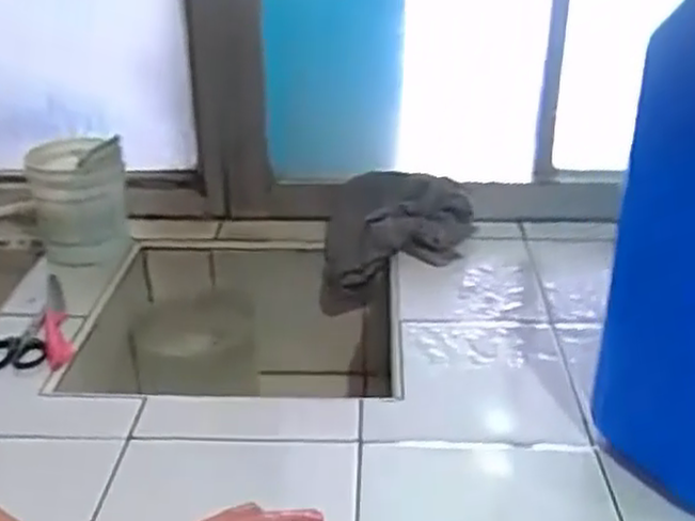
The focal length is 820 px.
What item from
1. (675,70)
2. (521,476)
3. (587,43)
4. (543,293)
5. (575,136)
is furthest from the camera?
(575,136)

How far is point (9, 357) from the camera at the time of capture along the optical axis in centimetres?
81.2

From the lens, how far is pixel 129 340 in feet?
3.36

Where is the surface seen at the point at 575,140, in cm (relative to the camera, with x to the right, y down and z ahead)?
(36.3, -19.1, 129.4)

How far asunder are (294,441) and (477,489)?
163 mm

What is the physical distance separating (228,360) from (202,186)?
23.1cm

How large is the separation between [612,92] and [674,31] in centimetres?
79.0

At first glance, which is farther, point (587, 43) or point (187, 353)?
point (587, 43)

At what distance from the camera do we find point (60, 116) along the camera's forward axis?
1.06m

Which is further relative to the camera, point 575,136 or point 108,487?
point 575,136

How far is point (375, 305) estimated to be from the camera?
3.475 ft

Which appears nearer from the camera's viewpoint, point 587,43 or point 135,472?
point 135,472

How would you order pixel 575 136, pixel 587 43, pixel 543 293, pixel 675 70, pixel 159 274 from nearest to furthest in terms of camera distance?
pixel 675 70 < pixel 543 293 < pixel 159 274 < pixel 587 43 < pixel 575 136

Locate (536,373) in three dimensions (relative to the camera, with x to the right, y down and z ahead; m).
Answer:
(0.190, 0.113, 0.818)

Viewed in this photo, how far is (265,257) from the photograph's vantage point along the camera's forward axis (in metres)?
1.07

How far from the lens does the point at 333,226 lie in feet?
3.56

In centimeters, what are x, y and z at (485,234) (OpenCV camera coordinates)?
(18.1, -3.4, 106.9)

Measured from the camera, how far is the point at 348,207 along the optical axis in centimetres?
106.3

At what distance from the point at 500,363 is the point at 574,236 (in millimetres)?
320

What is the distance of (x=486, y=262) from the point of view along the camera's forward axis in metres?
1.02

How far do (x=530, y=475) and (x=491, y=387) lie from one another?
0.14 m

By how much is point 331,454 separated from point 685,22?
439mm

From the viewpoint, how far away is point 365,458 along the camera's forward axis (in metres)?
0.71
